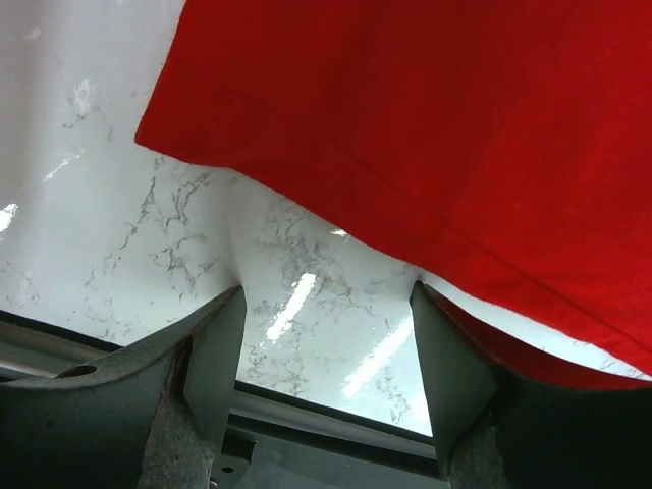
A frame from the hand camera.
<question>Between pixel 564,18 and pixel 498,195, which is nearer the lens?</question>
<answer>Pixel 564,18</answer>
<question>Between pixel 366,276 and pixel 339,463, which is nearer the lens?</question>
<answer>Pixel 366,276</answer>
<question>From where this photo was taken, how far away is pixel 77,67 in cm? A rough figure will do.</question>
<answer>Roughly 10 centimetres</answer>
